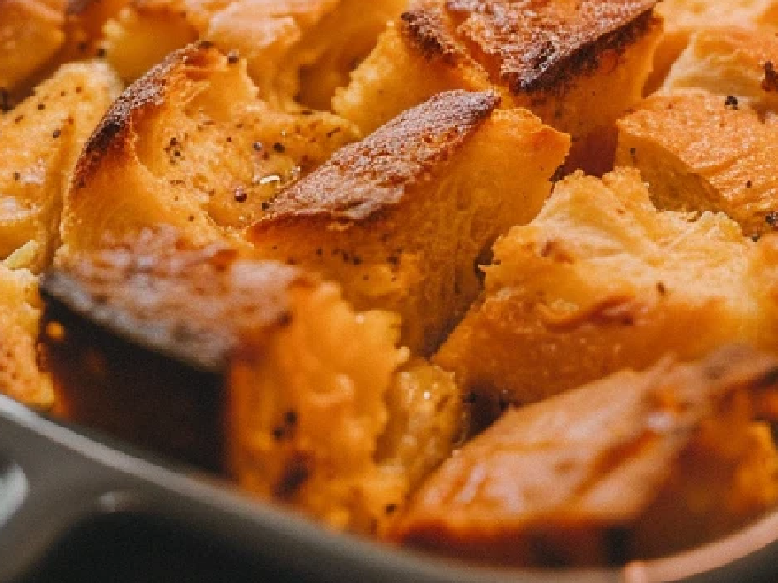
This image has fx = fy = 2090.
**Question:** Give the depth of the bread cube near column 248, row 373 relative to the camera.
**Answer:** Approx. 24.8cm

